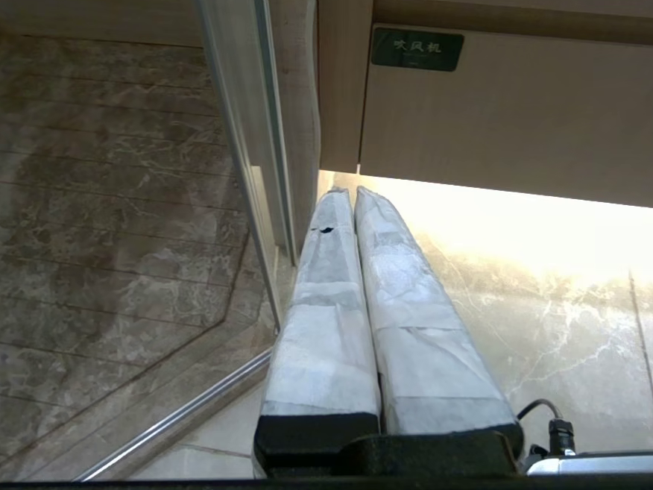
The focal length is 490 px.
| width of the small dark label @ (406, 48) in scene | 41 mm |
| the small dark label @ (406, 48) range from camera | 518 mm |
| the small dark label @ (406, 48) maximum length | 92 mm |
